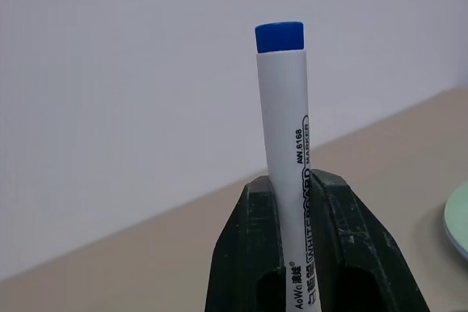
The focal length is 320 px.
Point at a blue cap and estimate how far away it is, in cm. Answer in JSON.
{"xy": [280, 37], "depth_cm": 8.4}
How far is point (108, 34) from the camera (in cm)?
50.1
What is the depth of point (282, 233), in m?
0.097
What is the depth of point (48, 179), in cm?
51.3
